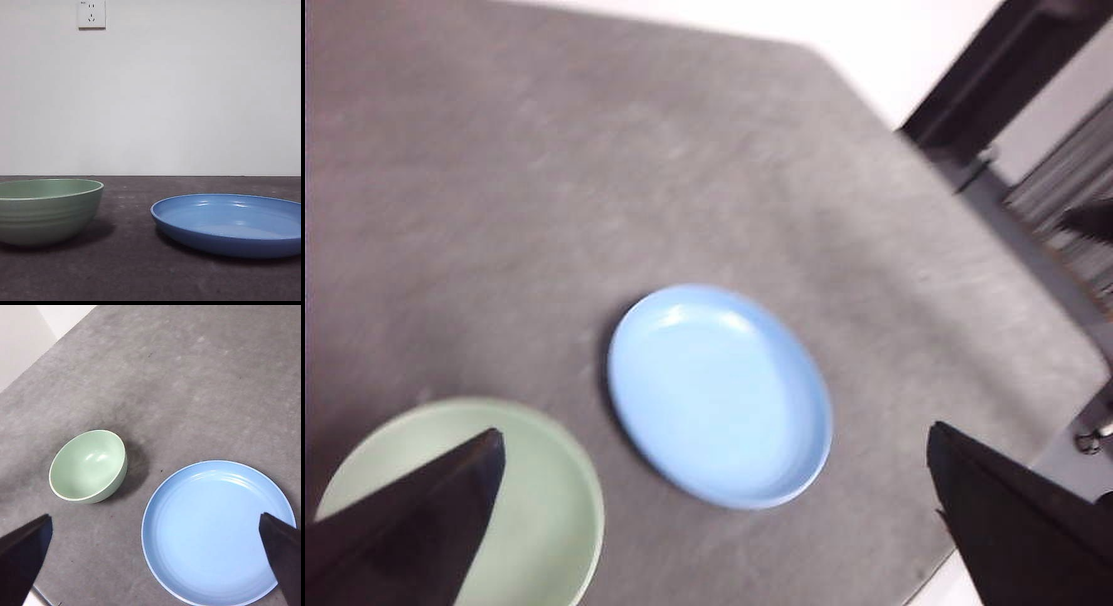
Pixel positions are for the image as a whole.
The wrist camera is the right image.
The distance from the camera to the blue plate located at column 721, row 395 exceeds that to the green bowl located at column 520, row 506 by 5 inches.
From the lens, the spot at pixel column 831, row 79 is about 42 inches away.
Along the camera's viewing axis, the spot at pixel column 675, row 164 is 26 inches out.
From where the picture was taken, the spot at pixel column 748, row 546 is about 17 inches away.
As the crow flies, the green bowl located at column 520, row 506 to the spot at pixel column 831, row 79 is 38 inches.
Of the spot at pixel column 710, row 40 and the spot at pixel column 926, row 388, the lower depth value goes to the spot at pixel column 926, row 388.
